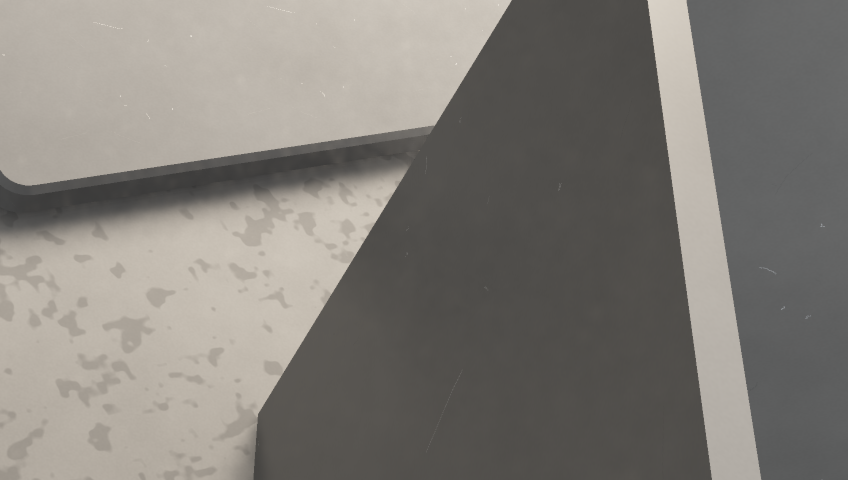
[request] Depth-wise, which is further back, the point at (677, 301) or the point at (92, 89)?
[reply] the point at (92, 89)
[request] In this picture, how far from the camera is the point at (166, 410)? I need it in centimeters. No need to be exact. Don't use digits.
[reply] fifty-one centimetres
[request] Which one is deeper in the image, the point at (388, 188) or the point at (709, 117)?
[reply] the point at (388, 188)
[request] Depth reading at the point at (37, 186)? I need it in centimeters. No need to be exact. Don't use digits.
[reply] fifty-three centimetres
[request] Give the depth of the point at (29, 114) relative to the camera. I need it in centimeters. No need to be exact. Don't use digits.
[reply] fifty-four centimetres
